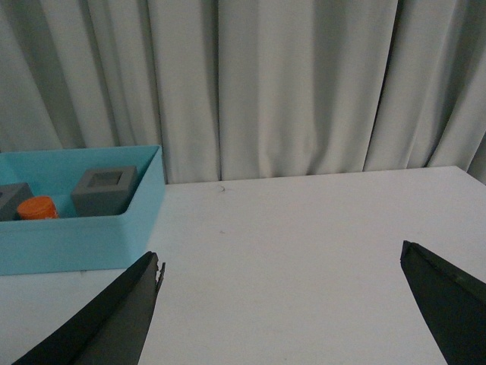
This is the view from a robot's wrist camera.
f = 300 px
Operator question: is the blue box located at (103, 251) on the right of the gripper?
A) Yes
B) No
B
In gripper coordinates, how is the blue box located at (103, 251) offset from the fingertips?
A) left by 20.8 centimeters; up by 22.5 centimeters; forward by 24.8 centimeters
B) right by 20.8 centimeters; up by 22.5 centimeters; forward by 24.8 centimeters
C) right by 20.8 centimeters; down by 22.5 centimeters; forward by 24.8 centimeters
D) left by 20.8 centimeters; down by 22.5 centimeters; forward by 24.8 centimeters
D
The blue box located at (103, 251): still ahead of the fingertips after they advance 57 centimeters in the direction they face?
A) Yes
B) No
B
